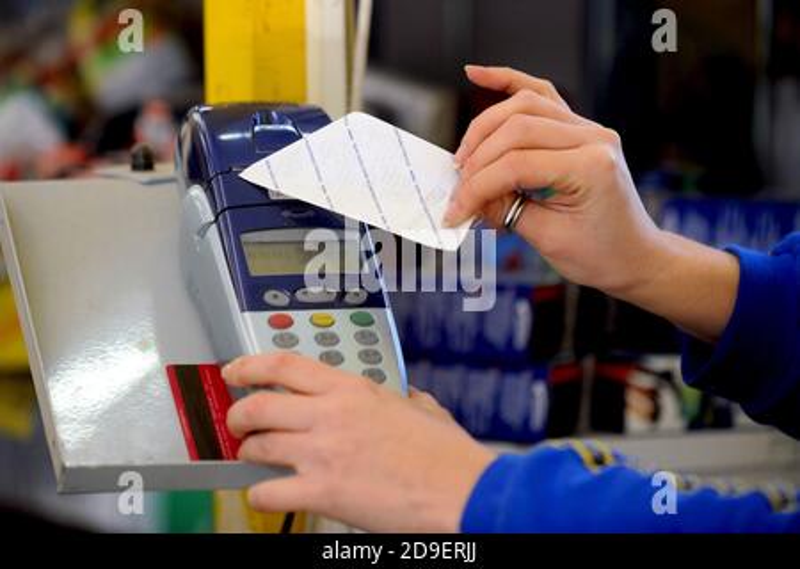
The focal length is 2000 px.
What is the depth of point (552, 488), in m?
0.945
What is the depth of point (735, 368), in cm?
120.9
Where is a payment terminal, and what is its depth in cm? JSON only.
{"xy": [272, 249], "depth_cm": 103.1}
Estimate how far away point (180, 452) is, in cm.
97.7
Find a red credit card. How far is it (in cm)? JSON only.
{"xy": [203, 411], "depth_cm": 100.3}
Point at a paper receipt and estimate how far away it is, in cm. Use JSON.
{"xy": [368, 178], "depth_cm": 103.3}
